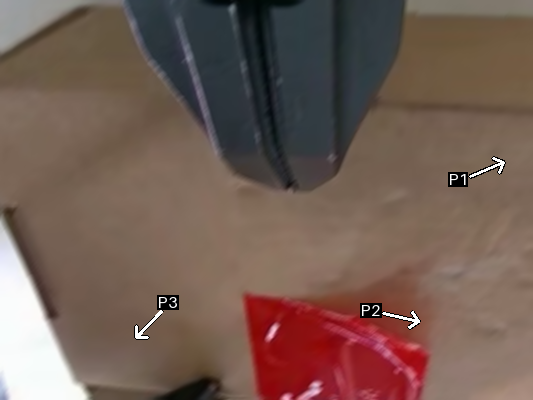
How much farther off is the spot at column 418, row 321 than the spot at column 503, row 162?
0.026 m.

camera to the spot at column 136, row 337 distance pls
0.151 m.

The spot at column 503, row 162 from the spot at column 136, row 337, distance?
0.105 m.

